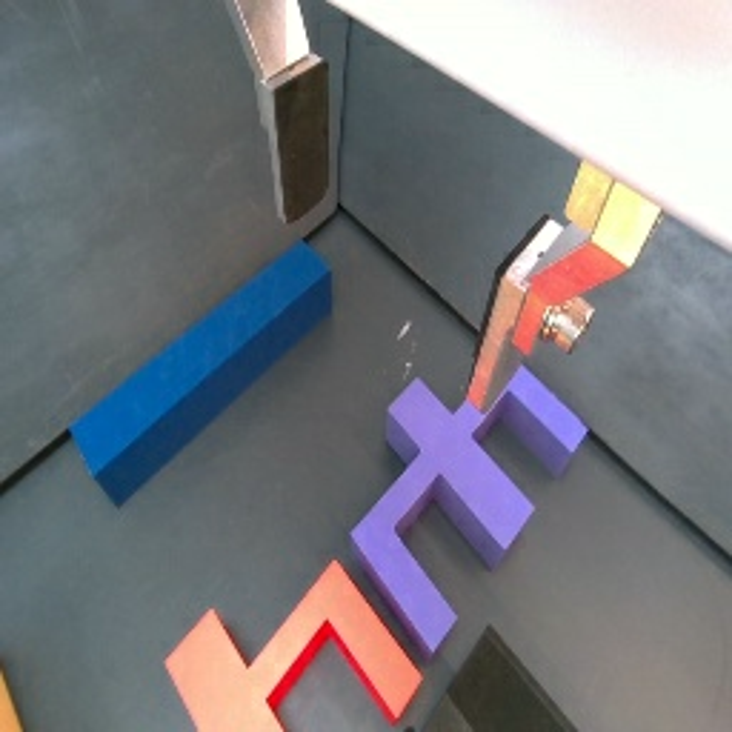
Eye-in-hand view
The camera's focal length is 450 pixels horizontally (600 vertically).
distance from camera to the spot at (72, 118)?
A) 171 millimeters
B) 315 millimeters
B
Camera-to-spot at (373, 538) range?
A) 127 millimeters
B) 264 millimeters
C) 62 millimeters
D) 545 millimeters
B
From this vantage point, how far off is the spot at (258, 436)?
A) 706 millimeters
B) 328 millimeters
B
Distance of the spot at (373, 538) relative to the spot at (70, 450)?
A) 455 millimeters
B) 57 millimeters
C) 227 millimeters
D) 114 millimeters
C
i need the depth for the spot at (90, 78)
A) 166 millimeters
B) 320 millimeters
B
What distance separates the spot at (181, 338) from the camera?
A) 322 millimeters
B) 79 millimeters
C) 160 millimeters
A
